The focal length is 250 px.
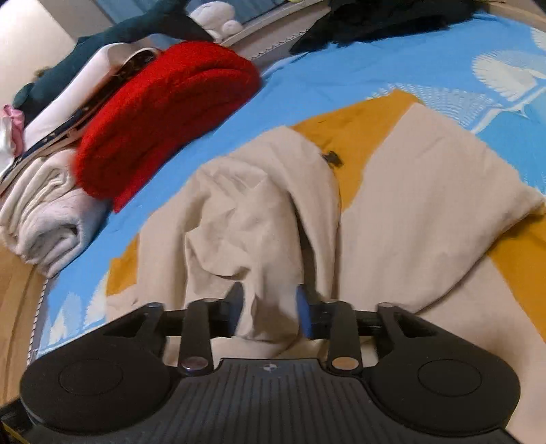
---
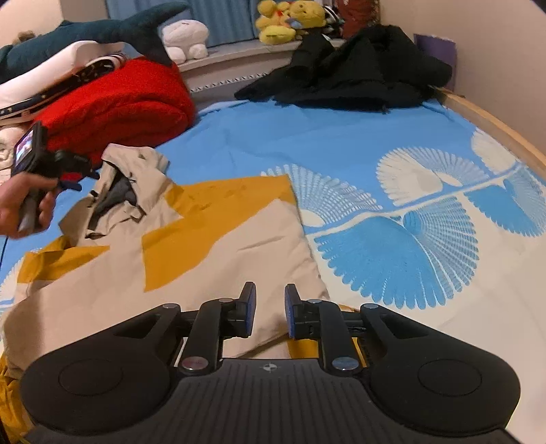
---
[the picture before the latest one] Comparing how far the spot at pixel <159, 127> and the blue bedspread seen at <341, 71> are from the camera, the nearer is the blue bedspread seen at <341, 71>.
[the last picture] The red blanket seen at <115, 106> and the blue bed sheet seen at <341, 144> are 54.8 centimetres apart.
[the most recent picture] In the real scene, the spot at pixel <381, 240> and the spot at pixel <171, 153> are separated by 51.9 centimetres, point to point.
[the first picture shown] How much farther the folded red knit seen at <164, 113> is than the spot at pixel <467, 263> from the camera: 40.1 centimetres.
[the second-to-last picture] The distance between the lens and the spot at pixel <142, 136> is 57.4 centimetres.
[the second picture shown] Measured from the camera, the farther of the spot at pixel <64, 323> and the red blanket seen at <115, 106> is the red blanket seen at <115, 106>.
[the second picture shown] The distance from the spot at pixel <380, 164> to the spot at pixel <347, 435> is 47.5 centimetres.
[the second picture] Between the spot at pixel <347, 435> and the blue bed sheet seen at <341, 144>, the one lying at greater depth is the blue bed sheet seen at <341, 144>.
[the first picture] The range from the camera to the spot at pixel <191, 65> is 49.3 centimetres.
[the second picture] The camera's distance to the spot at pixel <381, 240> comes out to 31.6 centimetres.
